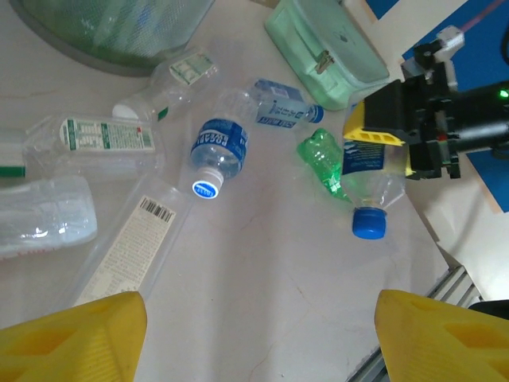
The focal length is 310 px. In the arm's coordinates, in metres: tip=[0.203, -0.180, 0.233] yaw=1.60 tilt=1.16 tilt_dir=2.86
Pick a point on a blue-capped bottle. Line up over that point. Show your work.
Blue-capped bottle: at (367, 181)
Going straight down, the gripper lands at: (98, 369)
Gap right in the image ≈ 0.167 m
Gap up in the image ≈ 0.152 m
Image right, in the arm's axes = (cos(yaw), sin(yaw)) = (cos(1.60), sin(1.60)) = (-0.029, 1.000)
Image up, in the arm's axes = (-sin(yaw), cos(yaw)) = (-1.000, -0.029)
Move = gap right · image right + gap up · image up = 0.167 · (-0.029, 1.000) + 0.152 · (-1.000, -0.029) = (-0.157, 0.163) m
Goal = tip + move = (0.203, -0.180) + (-0.157, 0.163) = (0.046, -0.017) m
Distance to move = √((-0.157)² + 0.163²) = 0.226 m
Lined up already (within 0.02 m)? 0.226 ≥ 0.02, so no
